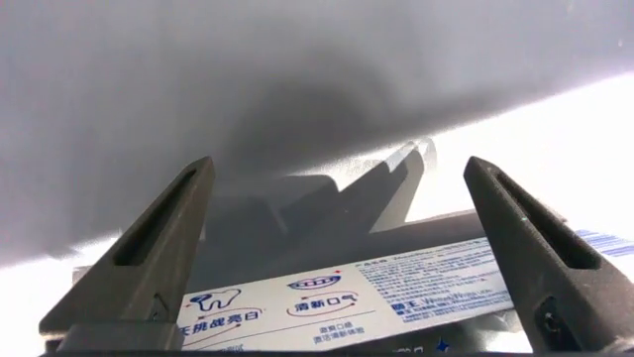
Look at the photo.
**Are the camera and the spot at [169, 102] separated by more than 27 cm?**
no

